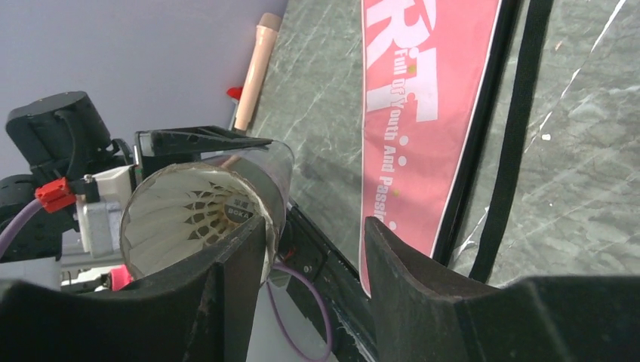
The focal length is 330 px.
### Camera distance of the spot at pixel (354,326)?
~449 mm

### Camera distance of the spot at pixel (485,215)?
~329 mm

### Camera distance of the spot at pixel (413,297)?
~64 mm

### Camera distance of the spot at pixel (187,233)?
~172 mm

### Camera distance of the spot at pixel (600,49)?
~268 mm

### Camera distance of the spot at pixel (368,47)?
~440 mm

